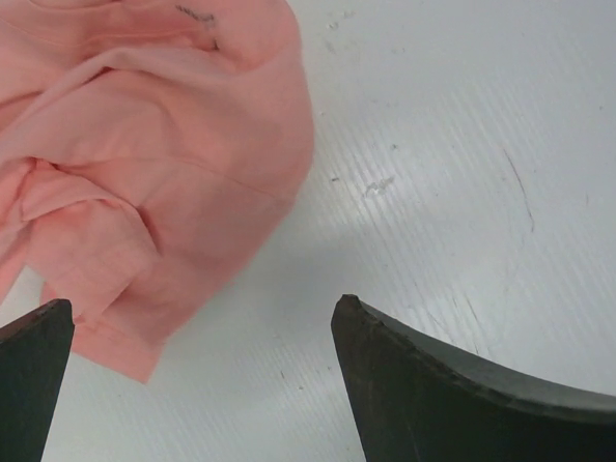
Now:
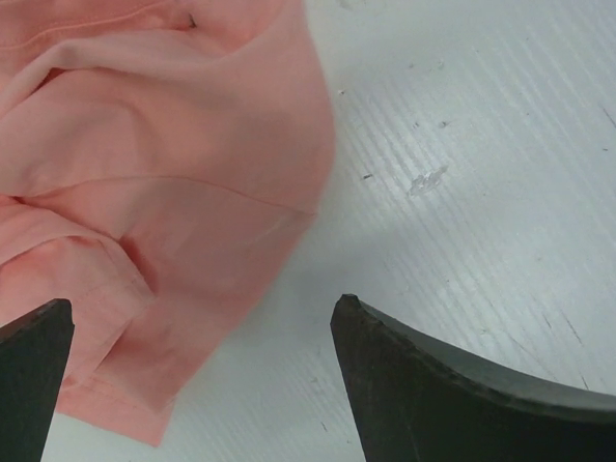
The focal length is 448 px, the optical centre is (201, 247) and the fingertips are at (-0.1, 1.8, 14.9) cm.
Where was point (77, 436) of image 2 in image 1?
[80, 370]
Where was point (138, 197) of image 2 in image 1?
[156, 175]
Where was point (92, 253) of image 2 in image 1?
[115, 215]
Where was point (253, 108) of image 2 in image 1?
[256, 118]
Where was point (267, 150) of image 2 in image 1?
[261, 151]
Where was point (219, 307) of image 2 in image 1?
[211, 269]
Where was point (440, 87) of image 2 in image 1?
[394, 119]
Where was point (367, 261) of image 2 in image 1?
[328, 244]
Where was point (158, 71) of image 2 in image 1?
[188, 81]
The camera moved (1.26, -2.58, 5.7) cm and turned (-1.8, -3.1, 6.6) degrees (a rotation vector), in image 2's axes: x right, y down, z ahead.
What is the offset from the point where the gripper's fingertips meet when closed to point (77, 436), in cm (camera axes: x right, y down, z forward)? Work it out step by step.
Same point in image 1: (80, 370)
Lens distortion: small
With the camera's turn undone = (80, 370) rotated by (1.8, 3.1, -6.6) degrees = (120, 365)
Parallax in y = 365 - 436 = -71 px
Pixels from centre = 365 - 247 = 118 px
Depth = (focal length * move down - pixels from centre * move ahead) / parallax = (448 * (-2.58) - 118 * 5.7) / (-71) = (-1155.84 - 672.6) / (-71) = -1828.44 / (-71) = 25.8 cm
Right of the camera = (x - centre x) * depth / focal length = (77 - 201) * 25.8 / 448 = -7.1 cm
Down from the camera = (y - centre y) * depth / focal length = (436 - 247) * 25.8 / 448 = 10.9 cm
From the fingertips = (right, down, depth) - fingertips = (-7.1, 10.9, 25.8) - (-0.1, 1.8, 14.9) = (-7.0, 9.1, 10.9) cm
Between the fingers? no
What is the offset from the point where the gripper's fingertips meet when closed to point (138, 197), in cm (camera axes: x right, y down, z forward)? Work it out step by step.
Same point in image 1: (156, 175)
Lens distortion: small
With the camera's turn undone = (156, 175) rotated by (1.8, 3.1, -6.6) degrees = (171, 165)
Parallax in x = 171 - 138 = 33 px
Pixels from centre = 171 - 201 = -30 px
Depth = (focal length * move right - pixels from centre * move ahead) / parallax = (448 * 1.26 - (-30) * 5.7) / 33 = (564.48 - (-171)) / 33 = 735.48 / 33 = 22.3 cm
Right of the camera = (x - centre x) * depth / focal length = (138 - 201) * 22.3 / 448 = -3.1 cm
Down from the camera = (y - centre y) * depth / focal length = (197 - 247) * 22.3 / 448 = -2.5 cm
From the fingertips = (right, down, depth) - fingertips = (-3.1, -2.5, 22.3) - (-0.1, 1.8, 14.9) = (-3.0, -4.3, 7.4) cm
Between the fingers? no
